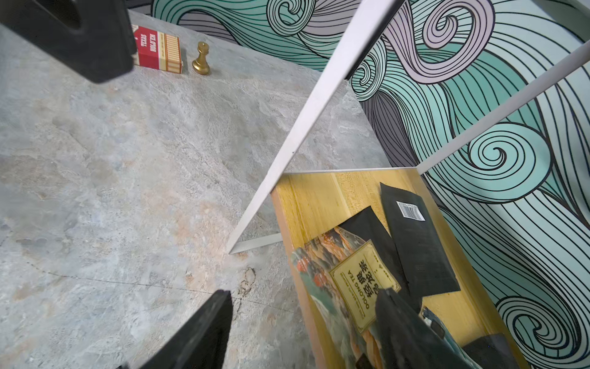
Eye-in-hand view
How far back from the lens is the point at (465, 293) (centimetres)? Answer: The camera sees the point at (465, 293) at a depth of 18.2 cm.
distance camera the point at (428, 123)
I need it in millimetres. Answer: Seen from the camera, the point at (428, 123) lies at a depth of 509 mm.
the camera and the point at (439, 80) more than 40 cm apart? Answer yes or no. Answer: yes
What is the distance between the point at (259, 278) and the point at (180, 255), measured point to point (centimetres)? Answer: The segment joining the point at (259, 278) and the point at (180, 255) has a length of 9.8 cm.
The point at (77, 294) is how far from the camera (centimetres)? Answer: The point at (77, 294) lies at roughly 18.8 cm from the camera.
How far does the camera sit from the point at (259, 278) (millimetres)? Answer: The distance from the camera to the point at (259, 278) is 266 mm.
